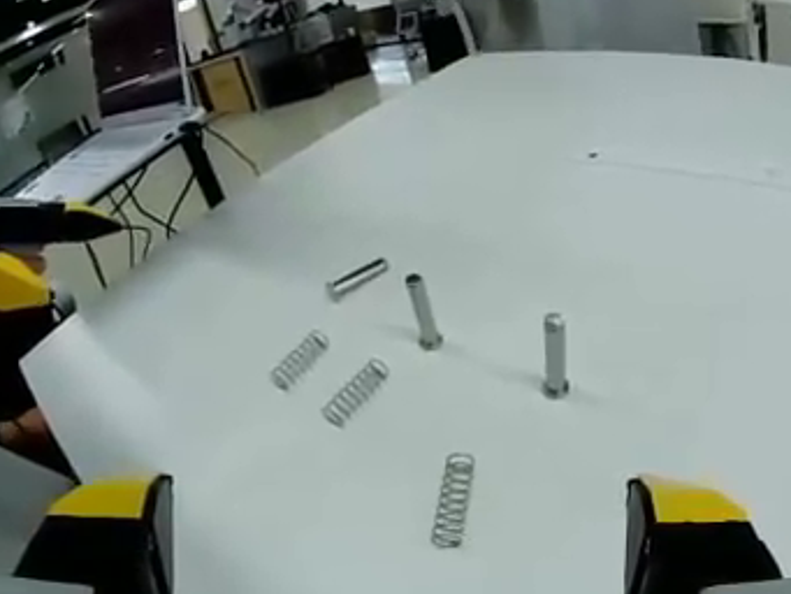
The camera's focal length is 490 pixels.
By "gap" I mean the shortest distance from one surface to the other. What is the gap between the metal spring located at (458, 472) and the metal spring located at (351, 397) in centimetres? Approx. 8.0 cm
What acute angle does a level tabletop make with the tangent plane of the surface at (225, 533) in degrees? Approx. 0°
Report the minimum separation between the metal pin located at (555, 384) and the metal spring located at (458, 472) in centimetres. Approx. 6.1 cm
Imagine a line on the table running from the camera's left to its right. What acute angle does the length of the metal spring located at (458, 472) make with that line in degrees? Approx. 79°
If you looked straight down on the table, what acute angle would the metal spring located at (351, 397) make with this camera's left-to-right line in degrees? Approx. 48°
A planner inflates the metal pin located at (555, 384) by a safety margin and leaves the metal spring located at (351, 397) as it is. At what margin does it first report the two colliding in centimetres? Approx. 11.2 cm
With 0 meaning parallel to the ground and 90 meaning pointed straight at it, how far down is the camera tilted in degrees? Approx. 36°
